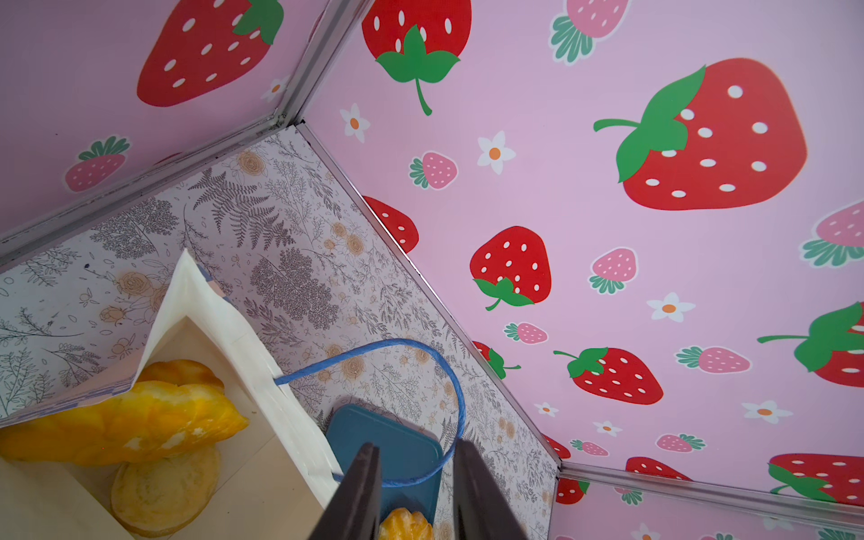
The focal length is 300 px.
Move the jaws to point at the pale round bun at <163, 490>: how far each way?
(a) 25.5 cm left, then 21.9 cm down (b) 25.5 cm right, then 21.9 cm down (c) 25.5 cm right, then 21.9 cm up (d) 25.5 cm left, then 21.9 cm up
Answer: (a)
After a 6 cm push forward along its pointing axis, is the end effector still shy of the pale round bun at <163, 490>?
(a) Yes (b) No
Answer: (a)
